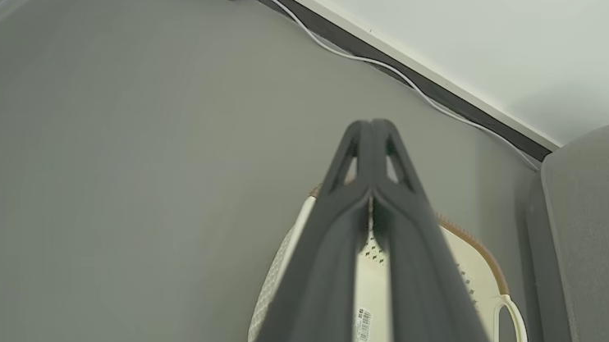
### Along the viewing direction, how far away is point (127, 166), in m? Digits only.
0.49

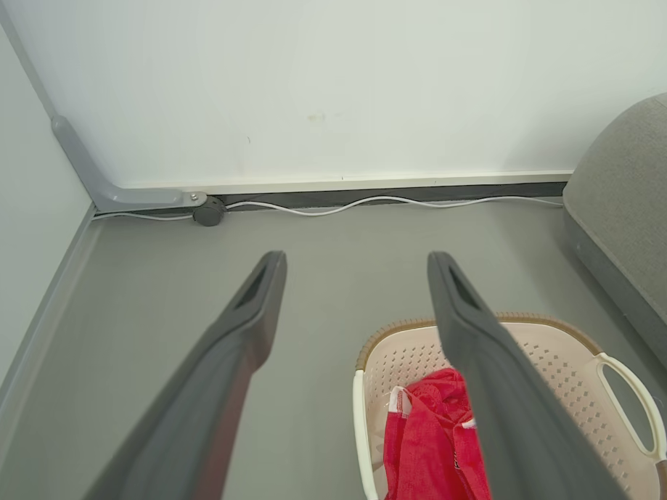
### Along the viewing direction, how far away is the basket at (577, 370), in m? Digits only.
0.37

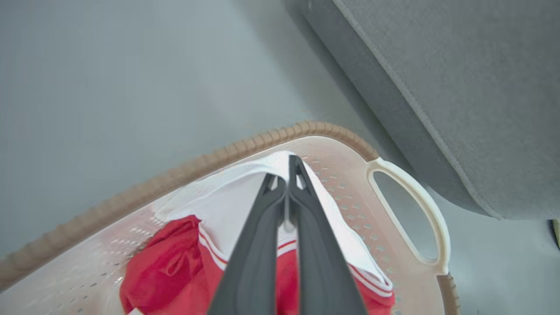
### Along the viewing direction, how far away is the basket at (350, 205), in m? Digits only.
0.21

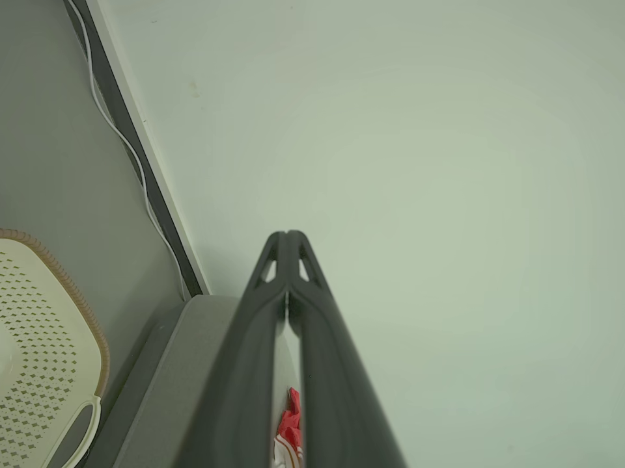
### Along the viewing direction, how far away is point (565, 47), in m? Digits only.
0.44

